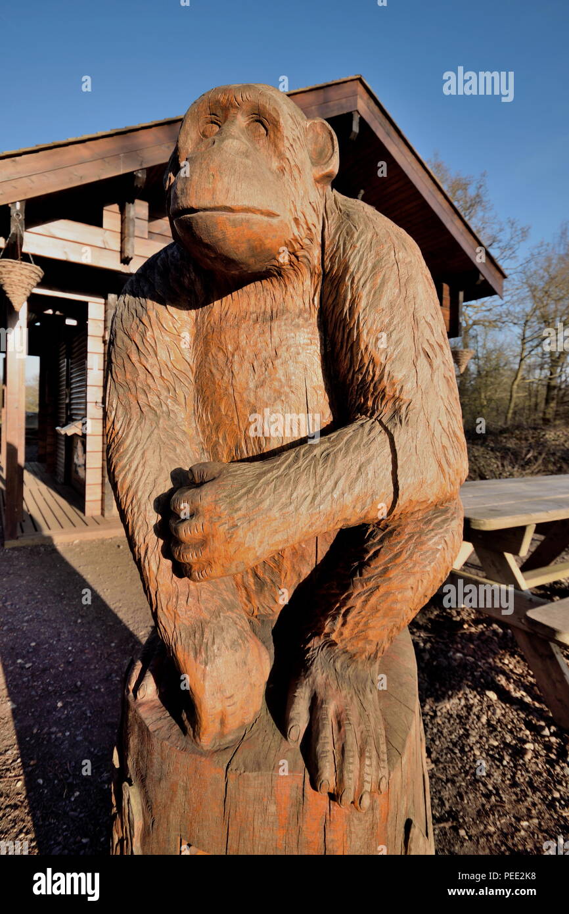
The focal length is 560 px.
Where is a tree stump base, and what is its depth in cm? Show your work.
Position in the image: (259, 780)
Endpoints: (114, 774), (426, 785)
Size in the image = sqrt((426 - 114)**2 + (785 - 774)**2) = 312 px
Physical size ~ 52.9 cm
Depth = focal length * physical size / size in the image = 560 * 52.9 / 312 = 94.9 cm
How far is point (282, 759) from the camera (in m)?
0.91
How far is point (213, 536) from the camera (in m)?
0.84
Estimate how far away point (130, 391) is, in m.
1.04
